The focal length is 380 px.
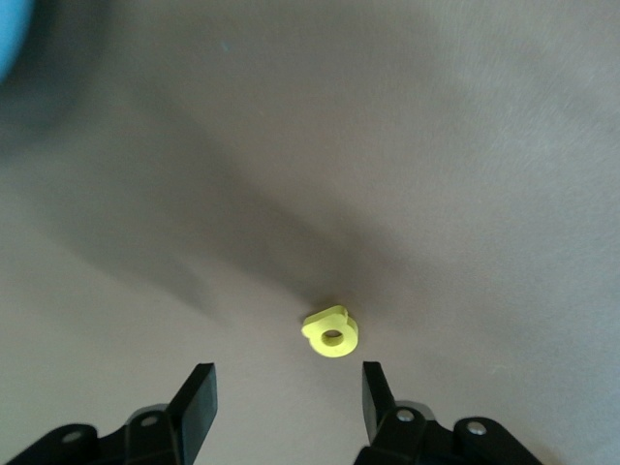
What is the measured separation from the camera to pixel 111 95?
15.4 centimetres

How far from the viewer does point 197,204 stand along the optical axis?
0.562 ft

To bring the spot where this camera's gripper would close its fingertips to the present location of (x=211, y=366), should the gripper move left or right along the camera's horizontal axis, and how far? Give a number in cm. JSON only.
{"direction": "left", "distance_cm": 3.1}

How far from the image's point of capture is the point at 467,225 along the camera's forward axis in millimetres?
159

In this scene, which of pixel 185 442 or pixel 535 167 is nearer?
pixel 185 442

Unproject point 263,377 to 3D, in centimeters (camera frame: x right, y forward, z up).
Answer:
(-2.8, 21.5, -8.1)

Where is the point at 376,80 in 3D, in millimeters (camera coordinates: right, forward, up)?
(23, 139, 58)

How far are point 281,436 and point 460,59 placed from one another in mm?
228

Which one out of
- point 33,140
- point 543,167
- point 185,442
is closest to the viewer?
point 185,442

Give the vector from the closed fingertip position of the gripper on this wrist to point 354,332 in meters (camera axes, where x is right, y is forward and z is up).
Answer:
(0.030, 0.021, 0.015)

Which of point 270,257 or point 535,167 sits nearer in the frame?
point 535,167

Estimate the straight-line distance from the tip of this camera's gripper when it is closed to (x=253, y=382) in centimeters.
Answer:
6.3

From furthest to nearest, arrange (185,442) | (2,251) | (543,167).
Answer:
(2,251)
(543,167)
(185,442)

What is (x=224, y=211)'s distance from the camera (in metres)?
0.171

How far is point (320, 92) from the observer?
143 mm

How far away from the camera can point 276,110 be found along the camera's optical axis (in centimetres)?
14.8

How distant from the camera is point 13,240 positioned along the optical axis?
0.196m

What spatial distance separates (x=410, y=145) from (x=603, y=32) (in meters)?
0.070

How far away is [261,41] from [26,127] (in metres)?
0.114

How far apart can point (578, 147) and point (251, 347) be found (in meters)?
0.176

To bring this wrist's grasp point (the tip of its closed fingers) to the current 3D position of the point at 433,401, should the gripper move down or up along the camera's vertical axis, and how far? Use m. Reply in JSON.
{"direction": "down", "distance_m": 0.029}

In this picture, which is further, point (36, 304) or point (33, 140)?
point (36, 304)

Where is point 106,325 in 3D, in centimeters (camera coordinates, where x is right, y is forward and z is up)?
(-11.9, 21.4, -5.1)

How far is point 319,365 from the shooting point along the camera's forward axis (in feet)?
0.673

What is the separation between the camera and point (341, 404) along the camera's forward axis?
216 millimetres

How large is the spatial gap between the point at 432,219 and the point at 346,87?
65 millimetres

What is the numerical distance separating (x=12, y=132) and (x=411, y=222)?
0.182m
